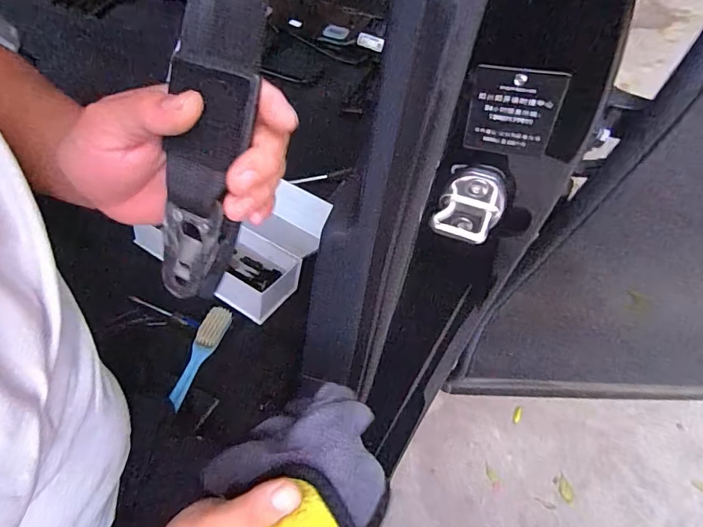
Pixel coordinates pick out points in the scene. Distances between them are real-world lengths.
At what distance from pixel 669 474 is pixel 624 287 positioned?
820 mm

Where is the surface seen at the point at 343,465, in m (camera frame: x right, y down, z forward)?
(-0.007, 0.128, 0.285)

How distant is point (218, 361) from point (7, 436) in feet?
1.506

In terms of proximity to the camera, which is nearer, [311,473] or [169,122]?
[169,122]

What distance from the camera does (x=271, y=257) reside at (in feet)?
2.664

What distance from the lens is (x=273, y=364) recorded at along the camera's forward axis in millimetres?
714

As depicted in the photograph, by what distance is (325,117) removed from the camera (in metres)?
0.915

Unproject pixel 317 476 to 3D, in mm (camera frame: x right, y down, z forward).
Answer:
(-22, 132, 277)

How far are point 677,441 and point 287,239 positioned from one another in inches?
44.23

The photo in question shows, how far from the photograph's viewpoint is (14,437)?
245mm

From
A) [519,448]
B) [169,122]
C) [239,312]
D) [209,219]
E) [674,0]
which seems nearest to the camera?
[169,122]

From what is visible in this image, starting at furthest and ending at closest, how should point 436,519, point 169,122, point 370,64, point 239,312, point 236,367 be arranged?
1. point 436,519
2. point 370,64
3. point 239,312
4. point 236,367
5. point 169,122

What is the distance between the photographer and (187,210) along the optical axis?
10.06 inches

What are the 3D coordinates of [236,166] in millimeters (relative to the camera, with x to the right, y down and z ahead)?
(-59, -49, 222)

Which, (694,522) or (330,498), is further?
(694,522)

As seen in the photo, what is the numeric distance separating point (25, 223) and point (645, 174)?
2.138ft

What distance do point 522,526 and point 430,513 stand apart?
21.3 cm

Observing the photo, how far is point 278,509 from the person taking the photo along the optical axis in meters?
0.263

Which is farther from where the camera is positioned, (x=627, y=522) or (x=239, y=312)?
(x=627, y=522)

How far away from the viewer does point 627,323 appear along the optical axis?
660 mm

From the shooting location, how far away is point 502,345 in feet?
2.180

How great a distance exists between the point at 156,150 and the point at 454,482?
109.4cm

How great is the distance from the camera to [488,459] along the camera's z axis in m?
1.129
